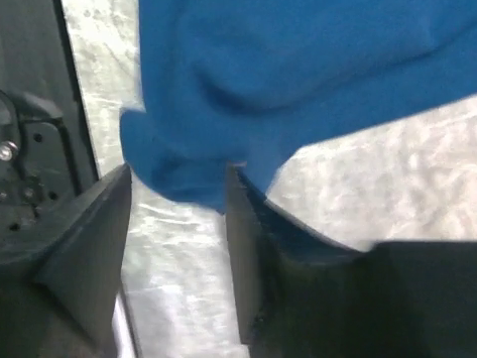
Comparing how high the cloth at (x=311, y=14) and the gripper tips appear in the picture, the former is higher.
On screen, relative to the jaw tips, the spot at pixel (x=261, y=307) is lower.
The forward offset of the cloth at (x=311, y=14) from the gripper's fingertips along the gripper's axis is 8.9 cm.
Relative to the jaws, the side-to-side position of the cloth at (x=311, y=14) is 6.5 cm to the right.
